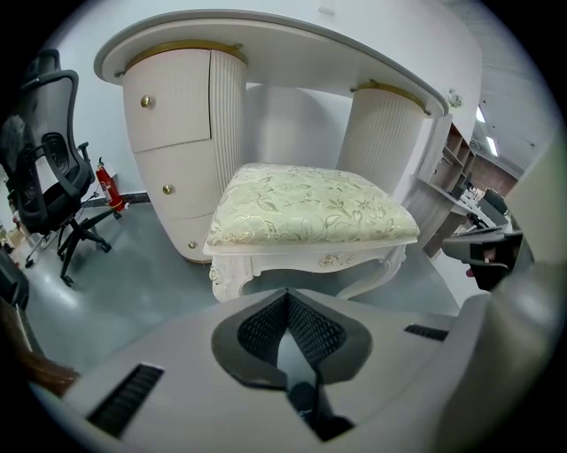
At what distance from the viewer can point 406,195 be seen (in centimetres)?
89.2

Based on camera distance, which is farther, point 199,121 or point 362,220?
point 199,121

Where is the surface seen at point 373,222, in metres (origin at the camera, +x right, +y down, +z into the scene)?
(0.120, -0.004, 0.160)

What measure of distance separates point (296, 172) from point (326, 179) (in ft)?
0.195

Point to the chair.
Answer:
(49, 186)

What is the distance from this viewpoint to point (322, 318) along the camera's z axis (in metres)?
0.068

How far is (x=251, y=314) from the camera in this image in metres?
0.070

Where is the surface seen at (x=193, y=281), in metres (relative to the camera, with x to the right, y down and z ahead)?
(-0.367, 0.231, 0.460)

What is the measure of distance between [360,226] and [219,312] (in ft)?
0.556

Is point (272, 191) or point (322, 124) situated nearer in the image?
point (272, 191)

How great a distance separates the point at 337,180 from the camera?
0.249 m

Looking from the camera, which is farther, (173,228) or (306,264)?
(173,228)

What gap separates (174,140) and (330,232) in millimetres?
382

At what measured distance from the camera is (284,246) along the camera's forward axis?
145 millimetres

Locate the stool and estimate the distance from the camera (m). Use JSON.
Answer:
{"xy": [306, 211], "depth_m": 0.154}

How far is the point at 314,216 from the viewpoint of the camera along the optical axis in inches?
5.93

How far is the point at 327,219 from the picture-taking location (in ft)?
0.495

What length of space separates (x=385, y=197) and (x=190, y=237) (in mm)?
569

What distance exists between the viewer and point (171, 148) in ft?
0.776
